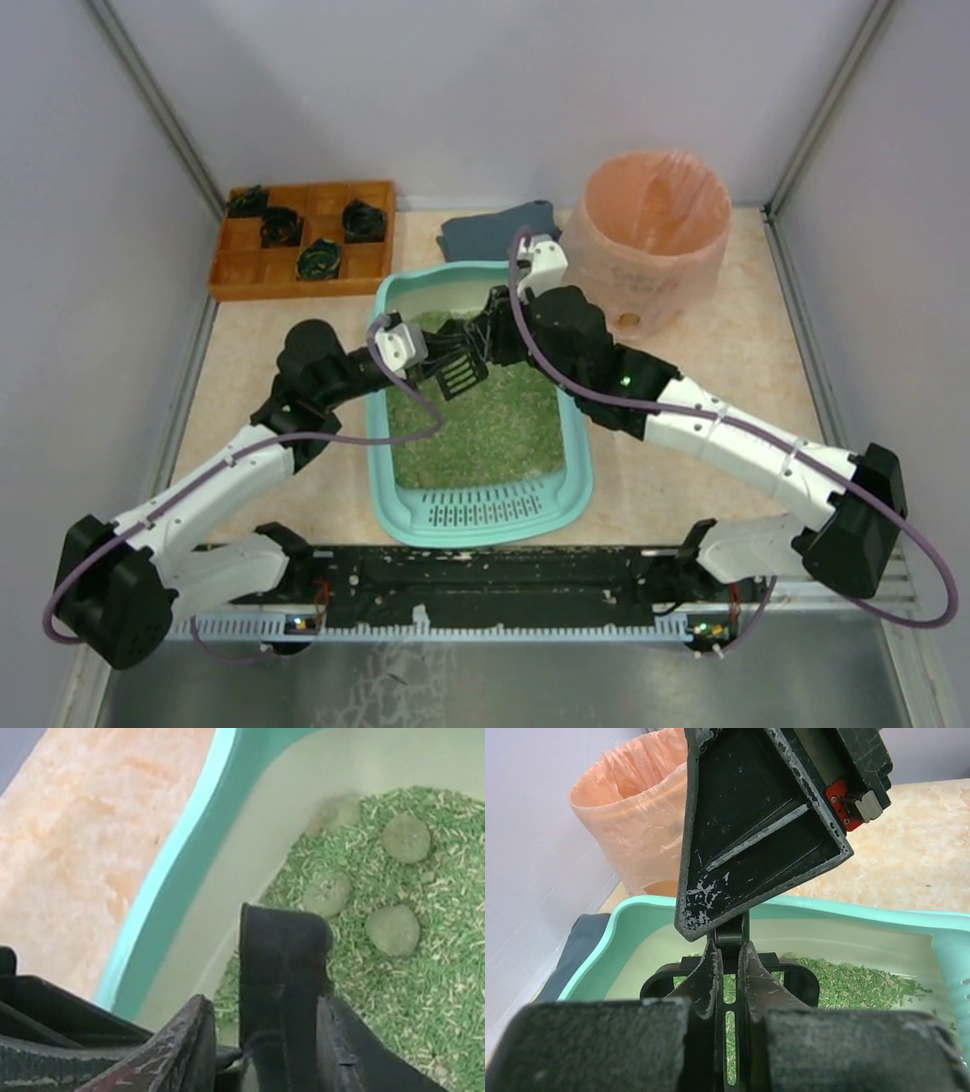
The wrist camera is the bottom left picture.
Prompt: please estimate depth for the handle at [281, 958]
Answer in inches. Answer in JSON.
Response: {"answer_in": 7.0}

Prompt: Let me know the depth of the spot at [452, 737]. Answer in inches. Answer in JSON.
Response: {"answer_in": 15.1}

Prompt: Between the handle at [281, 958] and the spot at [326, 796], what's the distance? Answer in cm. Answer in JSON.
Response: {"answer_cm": 30.0}

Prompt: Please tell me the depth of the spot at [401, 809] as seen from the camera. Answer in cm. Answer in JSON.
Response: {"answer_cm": 44.3}

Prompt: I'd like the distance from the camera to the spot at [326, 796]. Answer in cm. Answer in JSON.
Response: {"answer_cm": 45.8}

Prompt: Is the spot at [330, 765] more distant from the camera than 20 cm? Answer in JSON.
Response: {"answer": true}

